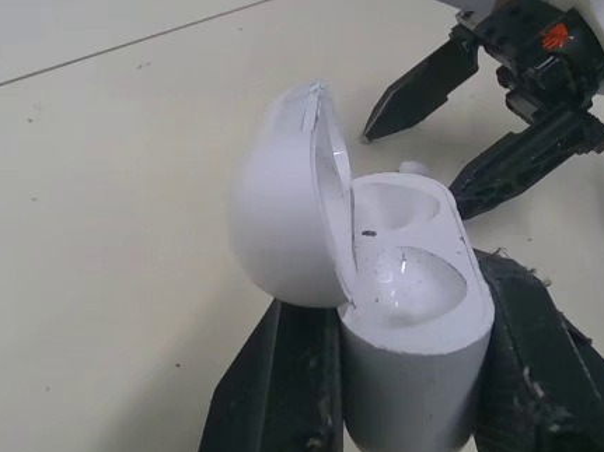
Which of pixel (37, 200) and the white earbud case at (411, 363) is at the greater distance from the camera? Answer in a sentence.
The farther one is pixel (37, 200).
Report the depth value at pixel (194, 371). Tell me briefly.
17.2cm or so.
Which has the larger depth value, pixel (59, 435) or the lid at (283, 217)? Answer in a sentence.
It's pixel (59, 435).
